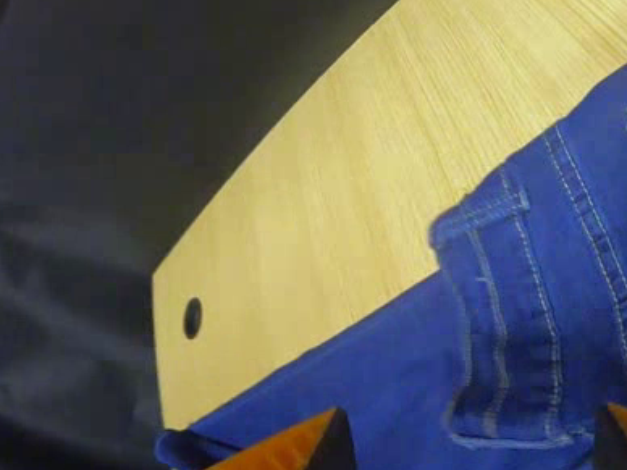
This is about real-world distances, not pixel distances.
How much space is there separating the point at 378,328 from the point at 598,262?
15.8 centimetres

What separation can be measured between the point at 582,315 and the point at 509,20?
241mm

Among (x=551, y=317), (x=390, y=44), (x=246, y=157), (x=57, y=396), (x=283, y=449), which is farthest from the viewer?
(x=57, y=396)

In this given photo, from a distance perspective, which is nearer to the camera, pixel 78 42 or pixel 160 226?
pixel 78 42

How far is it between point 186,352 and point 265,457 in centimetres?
49.3

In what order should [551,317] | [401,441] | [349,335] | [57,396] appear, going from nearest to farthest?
[551,317], [401,441], [349,335], [57,396]

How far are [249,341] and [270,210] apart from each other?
14.0 cm

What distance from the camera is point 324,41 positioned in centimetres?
44.0

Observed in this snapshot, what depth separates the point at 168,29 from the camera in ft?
1.238

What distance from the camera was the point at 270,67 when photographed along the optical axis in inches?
17.71

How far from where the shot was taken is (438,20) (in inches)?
14.77

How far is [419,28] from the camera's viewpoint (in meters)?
0.392

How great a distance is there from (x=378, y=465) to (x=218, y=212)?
397 millimetres

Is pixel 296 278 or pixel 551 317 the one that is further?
pixel 296 278

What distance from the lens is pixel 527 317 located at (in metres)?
0.226

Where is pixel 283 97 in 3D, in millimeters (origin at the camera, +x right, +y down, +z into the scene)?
(-34, -151, 494)

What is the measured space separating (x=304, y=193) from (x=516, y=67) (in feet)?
0.727

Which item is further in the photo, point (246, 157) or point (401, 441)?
point (246, 157)

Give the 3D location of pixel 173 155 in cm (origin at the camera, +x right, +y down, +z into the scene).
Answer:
(-15.0, -9.0, 52.7)

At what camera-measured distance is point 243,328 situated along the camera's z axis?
48.5 cm

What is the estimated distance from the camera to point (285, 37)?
42.3cm

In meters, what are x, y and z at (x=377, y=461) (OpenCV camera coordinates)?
(0.030, 0.152, 0.279)

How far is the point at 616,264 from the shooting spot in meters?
0.194
